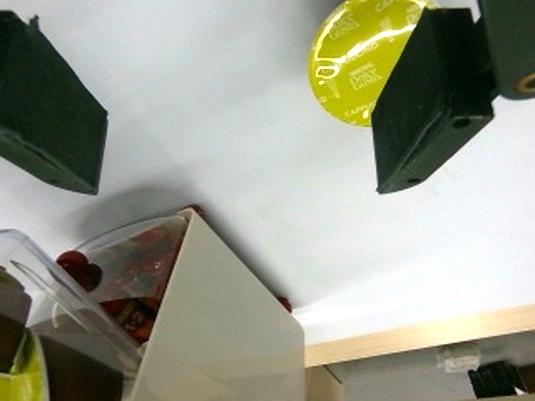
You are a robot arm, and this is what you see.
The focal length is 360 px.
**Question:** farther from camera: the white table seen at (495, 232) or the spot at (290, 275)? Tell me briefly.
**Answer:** The spot at (290, 275) lies farther out.

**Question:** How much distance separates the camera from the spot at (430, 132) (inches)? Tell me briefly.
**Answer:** Somewhere near 2.8 inches.

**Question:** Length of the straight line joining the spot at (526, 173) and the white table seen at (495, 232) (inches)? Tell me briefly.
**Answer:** I get 2.0 inches.

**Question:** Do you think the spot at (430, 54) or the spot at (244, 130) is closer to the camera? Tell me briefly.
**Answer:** The spot at (430, 54) is the nearer one.

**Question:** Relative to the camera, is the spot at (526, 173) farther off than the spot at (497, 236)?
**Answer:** no

